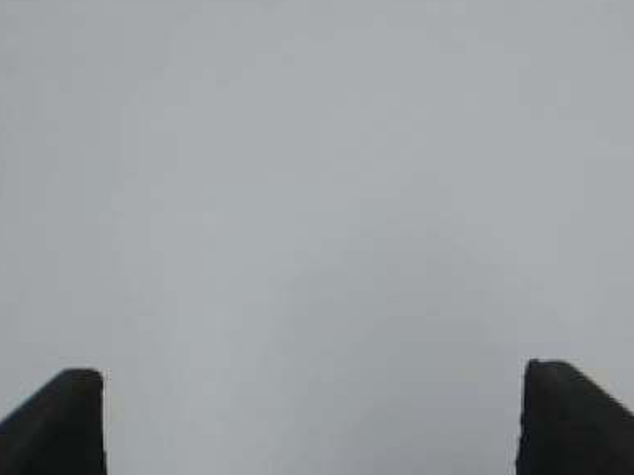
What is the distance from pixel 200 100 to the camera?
1.648 feet

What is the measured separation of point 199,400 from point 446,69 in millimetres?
269

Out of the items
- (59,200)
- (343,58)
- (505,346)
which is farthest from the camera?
(343,58)

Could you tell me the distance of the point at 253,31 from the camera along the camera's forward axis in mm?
541

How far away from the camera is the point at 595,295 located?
411 mm

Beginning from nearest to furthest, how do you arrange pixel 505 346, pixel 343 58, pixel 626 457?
1. pixel 626 457
2. pixel 505 346
3. pixel 343 58

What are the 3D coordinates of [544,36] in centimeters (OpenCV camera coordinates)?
(15.0, -13.2, 53.6)

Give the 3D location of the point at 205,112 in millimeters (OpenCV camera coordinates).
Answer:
(-68, -77, 496)

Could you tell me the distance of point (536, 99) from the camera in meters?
0.500

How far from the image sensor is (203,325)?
1.321 ft

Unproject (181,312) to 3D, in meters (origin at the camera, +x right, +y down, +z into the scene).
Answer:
(-0.069, 0.038, 0.408)

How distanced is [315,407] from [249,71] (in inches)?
9.40

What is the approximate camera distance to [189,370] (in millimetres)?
387

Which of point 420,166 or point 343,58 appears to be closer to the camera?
point 420,166

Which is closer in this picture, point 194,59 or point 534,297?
point 534,297

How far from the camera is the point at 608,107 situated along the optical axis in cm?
49.5

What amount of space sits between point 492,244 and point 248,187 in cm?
14.0

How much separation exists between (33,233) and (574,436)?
0.390 meters

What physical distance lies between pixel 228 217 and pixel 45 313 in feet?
0.354

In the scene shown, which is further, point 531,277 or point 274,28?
point 274,28

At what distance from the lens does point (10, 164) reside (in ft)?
1.547

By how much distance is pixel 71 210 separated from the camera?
44.9cm

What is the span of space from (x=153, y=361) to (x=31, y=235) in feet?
0.355
